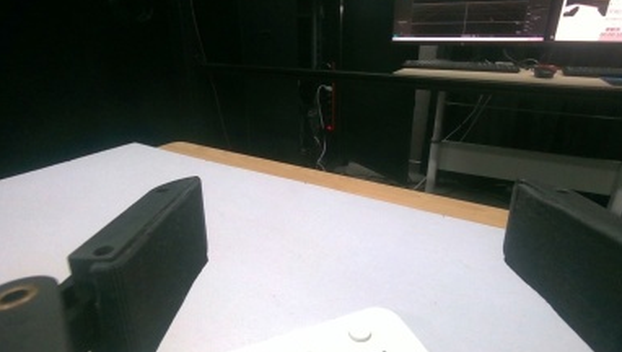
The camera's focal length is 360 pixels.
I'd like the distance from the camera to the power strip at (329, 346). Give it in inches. The camera is 8.6 in from the power strip at (329, 346).
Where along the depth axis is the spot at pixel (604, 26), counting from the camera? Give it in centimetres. That's 136.4 cm.
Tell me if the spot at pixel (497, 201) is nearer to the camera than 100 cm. No.
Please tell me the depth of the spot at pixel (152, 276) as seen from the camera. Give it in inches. About 2.6 in.
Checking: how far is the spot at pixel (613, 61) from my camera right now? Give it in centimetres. I'd estimate 156.5 cm.
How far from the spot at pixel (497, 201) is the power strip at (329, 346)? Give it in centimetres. That's roughly 195.1 cm.
